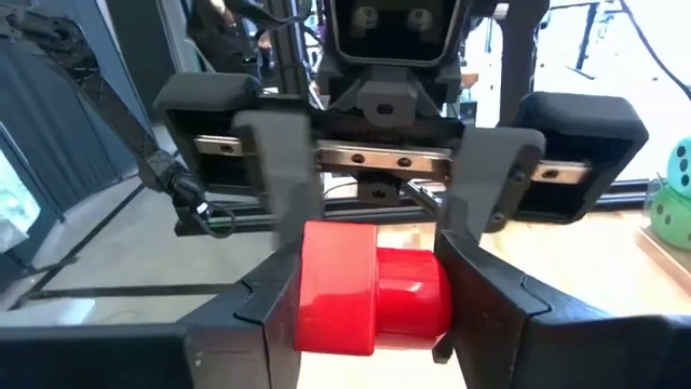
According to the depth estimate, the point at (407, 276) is 8.2 centimeters from the camera.
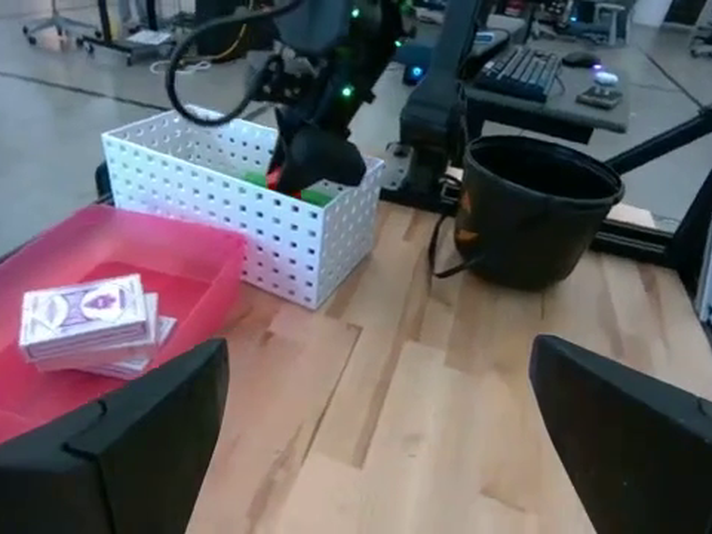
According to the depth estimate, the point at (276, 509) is 33.2 centimeters from the camera.
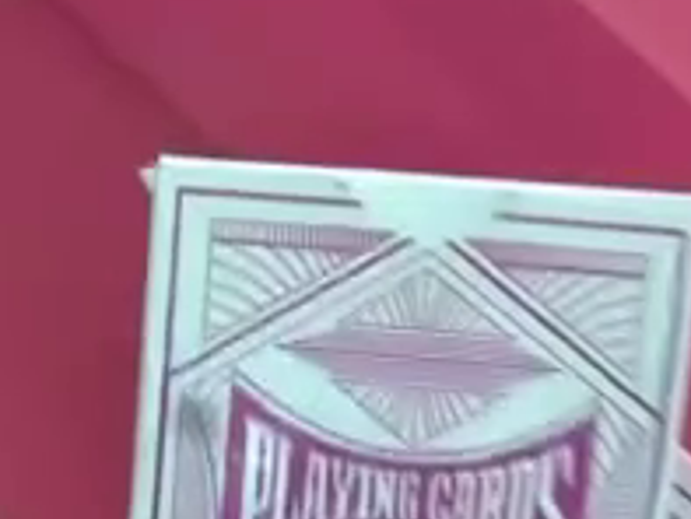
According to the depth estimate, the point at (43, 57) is 19.6 centimeters from the camera.
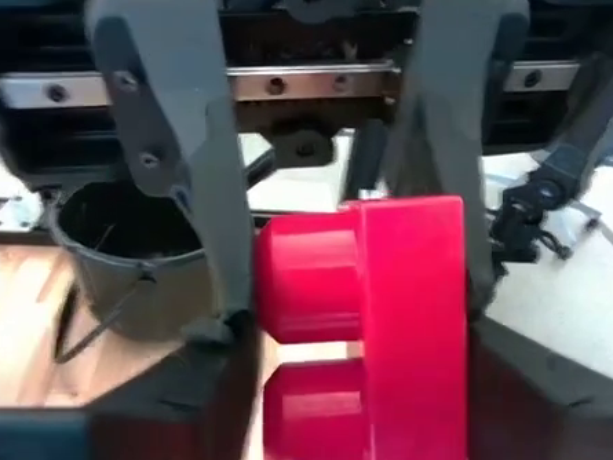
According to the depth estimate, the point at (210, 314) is 43.1 centimeters from the camera.
